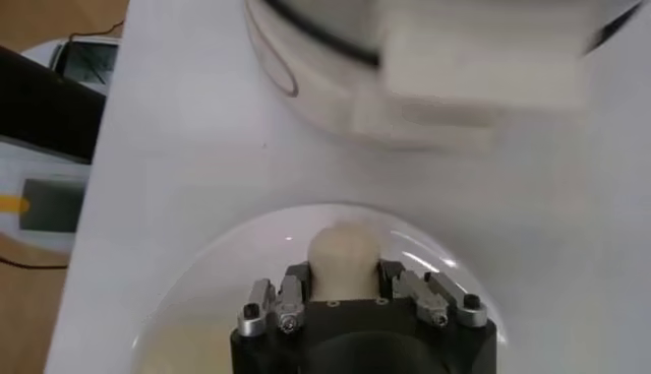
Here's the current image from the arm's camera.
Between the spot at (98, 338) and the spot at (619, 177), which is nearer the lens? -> the spot at (98, 338)
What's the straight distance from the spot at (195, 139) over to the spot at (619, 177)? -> 428 millimetres
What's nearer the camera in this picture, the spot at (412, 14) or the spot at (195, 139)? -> the spot at (412, 14)
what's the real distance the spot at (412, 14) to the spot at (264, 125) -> 216 millimetres
